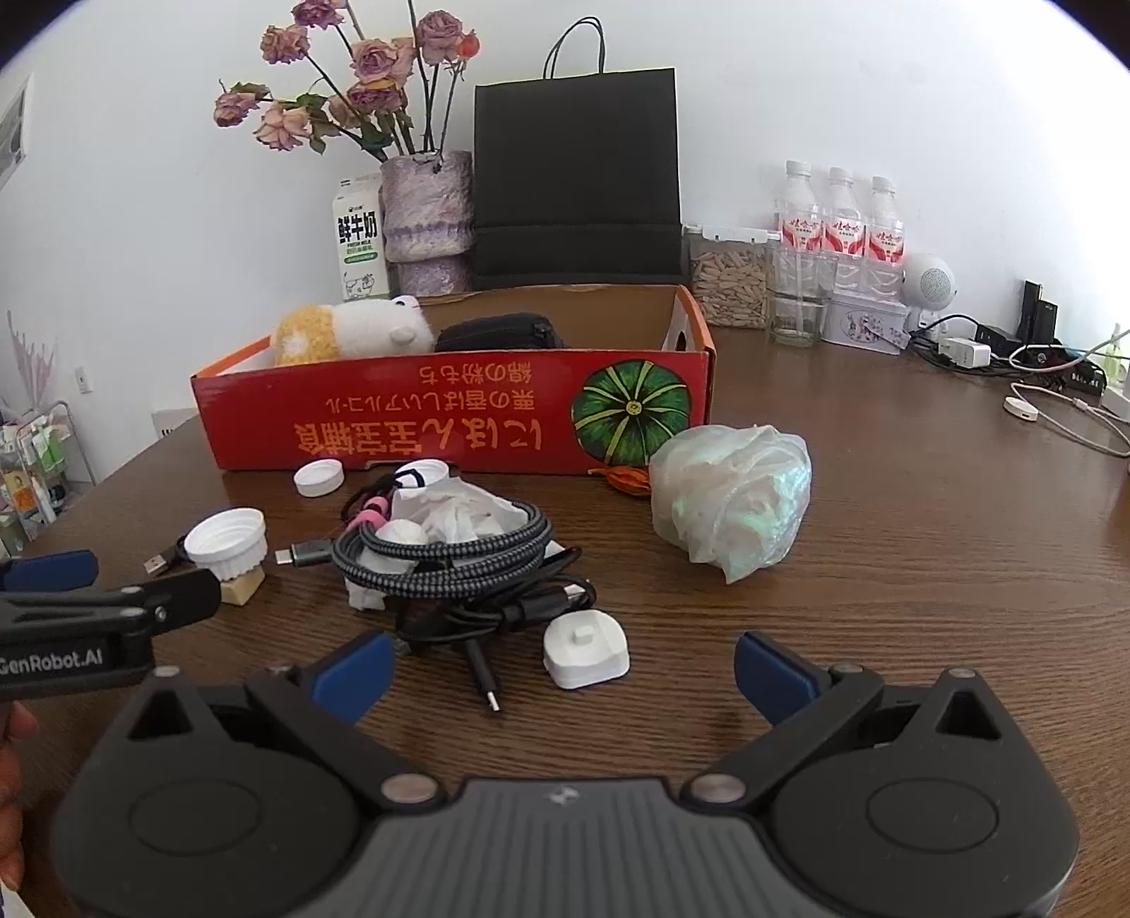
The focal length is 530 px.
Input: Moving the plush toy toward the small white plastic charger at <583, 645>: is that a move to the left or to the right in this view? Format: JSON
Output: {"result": "right"}
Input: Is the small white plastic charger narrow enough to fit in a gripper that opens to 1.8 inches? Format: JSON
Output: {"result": true}
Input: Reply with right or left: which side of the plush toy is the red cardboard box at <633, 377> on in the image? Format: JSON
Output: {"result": "right"}
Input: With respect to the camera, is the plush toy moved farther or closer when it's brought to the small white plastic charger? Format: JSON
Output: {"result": "closer"}
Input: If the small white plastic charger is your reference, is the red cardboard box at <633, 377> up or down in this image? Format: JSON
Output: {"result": "up"}
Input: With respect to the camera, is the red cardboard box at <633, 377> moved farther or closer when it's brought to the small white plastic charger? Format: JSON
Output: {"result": "closer"}
